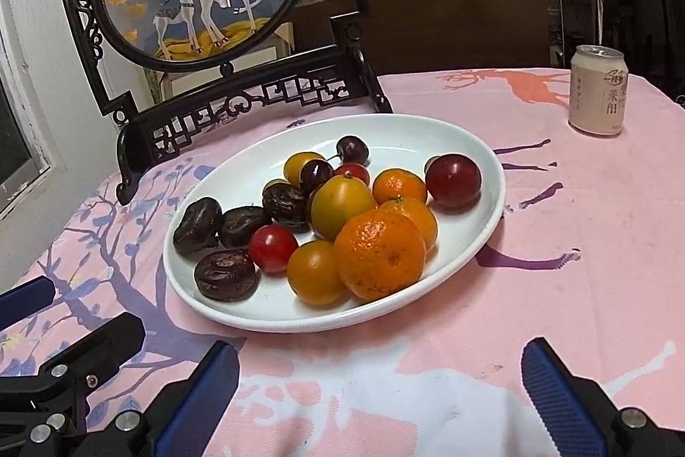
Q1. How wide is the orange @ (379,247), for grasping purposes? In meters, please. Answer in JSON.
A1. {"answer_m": 0.043}

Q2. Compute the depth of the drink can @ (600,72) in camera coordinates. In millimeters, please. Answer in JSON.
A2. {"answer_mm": 284}

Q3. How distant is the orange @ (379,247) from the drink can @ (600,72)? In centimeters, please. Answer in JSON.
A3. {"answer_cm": 29.7}

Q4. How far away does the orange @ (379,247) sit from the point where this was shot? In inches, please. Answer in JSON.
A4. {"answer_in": 6.7}

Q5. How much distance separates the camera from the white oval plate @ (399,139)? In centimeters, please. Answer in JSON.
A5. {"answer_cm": 33.3}

